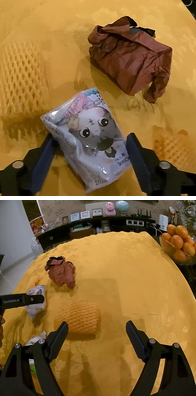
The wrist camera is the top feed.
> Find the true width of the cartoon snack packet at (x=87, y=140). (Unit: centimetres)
It measures about 4.8cm.
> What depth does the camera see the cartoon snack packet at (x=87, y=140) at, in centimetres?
10.5cm, roughly.
